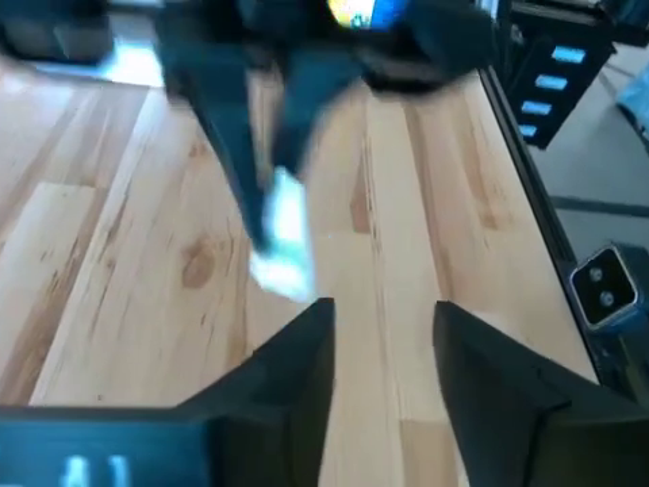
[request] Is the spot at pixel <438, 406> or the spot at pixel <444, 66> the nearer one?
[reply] The spot at pixel <444, 66>.
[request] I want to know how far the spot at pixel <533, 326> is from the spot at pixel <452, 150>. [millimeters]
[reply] 171 mm.
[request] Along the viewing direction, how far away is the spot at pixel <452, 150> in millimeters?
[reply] 379 mm.
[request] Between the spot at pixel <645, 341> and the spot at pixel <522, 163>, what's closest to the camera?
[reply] The spot at pixel <645, 341>.
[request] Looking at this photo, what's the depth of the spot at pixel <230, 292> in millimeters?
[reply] 266 mm.
